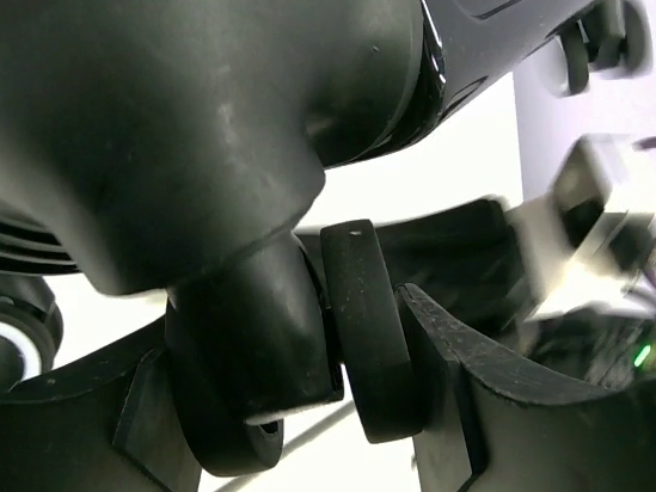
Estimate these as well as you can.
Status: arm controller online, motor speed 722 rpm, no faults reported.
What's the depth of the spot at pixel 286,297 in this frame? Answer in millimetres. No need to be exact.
Around 87 mm
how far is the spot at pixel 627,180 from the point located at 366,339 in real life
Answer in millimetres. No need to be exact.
Around 158 mm
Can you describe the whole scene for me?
A large, smooth, dark grey shape with a glossy black band fills the top of the view, and a black cylindrical part of it reaches down between two dark gripper fingers. Behind it is a bright white surface, with blurred dark and pale objects on the right and a small green glow near the right edge. Part of a round black object with a pale ring shows at the left edge.
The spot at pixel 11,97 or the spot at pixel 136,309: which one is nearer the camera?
The spot at pixel 11,97
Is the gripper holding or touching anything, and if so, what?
It seems to be a black cylindrical part
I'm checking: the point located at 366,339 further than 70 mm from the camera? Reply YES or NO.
YES
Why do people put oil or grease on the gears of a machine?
It reduces friction and wear, so the gears run smoothly and last longer.
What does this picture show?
It shows a close-up of dark gripper fingers around a black cylindrical part, with a large, smooth, dark grey machine-like body above and a bright, blurry background.
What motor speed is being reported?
722 rpm
